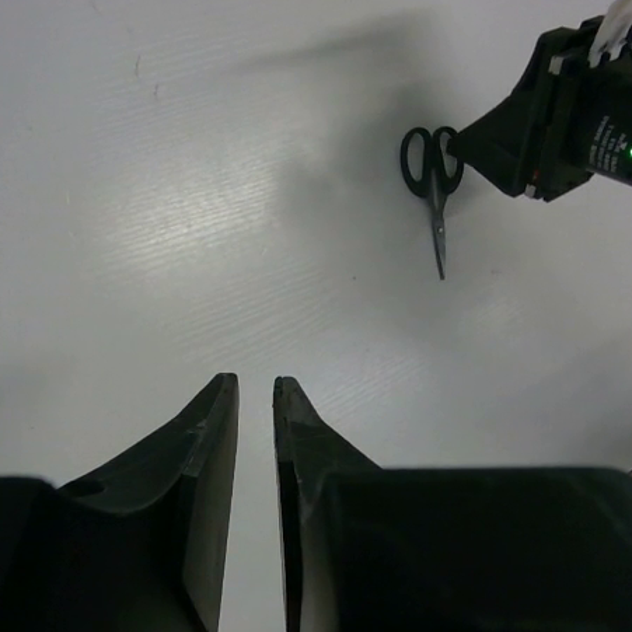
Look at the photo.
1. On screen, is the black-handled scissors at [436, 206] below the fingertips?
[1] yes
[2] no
2
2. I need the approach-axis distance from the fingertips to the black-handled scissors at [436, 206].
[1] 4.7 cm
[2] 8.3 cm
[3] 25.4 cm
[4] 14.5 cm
3
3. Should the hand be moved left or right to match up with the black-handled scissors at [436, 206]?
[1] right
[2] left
1
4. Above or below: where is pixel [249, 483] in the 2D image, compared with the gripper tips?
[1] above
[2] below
2
